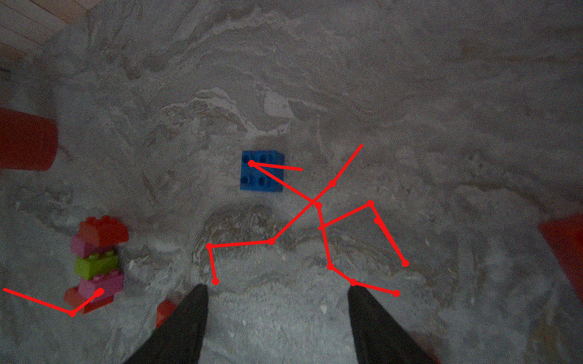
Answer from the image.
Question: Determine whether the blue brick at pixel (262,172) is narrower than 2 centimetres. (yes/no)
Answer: no

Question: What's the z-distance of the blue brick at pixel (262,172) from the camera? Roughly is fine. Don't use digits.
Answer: seventeen centimetres

